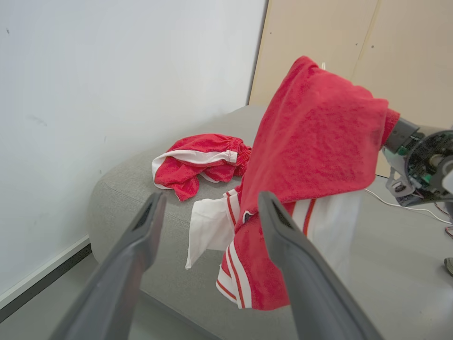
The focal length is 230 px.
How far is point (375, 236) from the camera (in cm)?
95.2
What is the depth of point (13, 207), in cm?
48.0
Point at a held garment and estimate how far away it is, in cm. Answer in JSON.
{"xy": [319, 137], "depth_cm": 17.2}
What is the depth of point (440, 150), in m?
0.166
